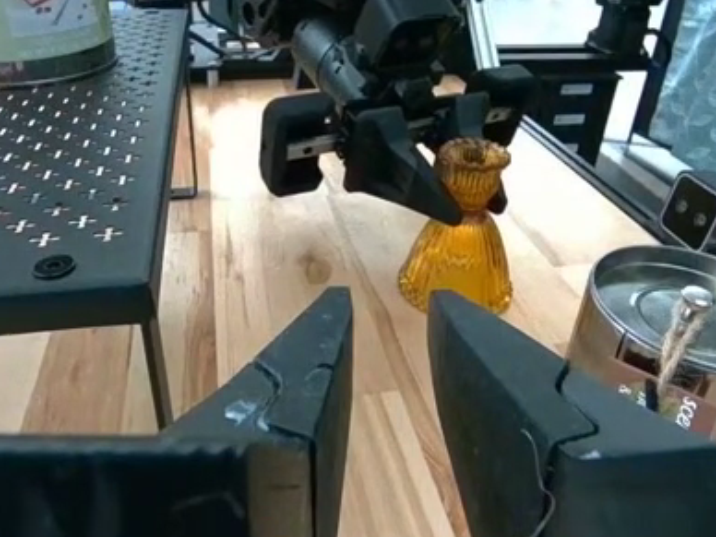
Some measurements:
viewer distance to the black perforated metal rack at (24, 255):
151 mm.
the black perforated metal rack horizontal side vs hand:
Left.
